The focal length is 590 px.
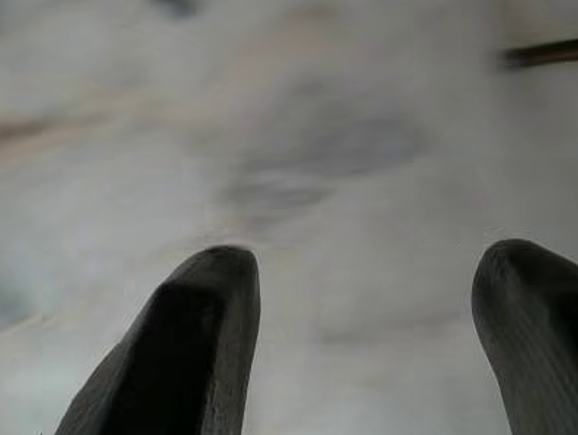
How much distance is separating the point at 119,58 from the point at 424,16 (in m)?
0.432

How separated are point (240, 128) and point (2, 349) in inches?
17.71

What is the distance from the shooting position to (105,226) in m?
0.830

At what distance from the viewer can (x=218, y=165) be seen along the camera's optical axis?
81.1 cm

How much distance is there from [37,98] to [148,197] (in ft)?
0.776

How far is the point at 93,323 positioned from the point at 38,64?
1.279ft

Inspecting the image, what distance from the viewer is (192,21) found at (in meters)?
0.852

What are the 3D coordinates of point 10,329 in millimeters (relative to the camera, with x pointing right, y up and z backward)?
(-384, -156, -843)

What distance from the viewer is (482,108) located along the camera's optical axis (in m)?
0.772

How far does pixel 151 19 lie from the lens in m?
0.866

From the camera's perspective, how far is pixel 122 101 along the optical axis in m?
0.854

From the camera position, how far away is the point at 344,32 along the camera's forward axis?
808 millimetres

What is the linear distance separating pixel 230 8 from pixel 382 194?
341 mm

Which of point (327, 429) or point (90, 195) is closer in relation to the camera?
point (327, 429)

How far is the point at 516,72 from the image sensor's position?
771mm

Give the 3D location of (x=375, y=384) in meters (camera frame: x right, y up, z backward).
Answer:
(0.109, -0.210, -0.736)

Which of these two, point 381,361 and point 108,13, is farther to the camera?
point 108,13

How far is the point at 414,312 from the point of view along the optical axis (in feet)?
2.460

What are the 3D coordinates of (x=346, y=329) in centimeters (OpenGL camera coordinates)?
(7.4, -14.4, -75.6)

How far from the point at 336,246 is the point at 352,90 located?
8.26 inches
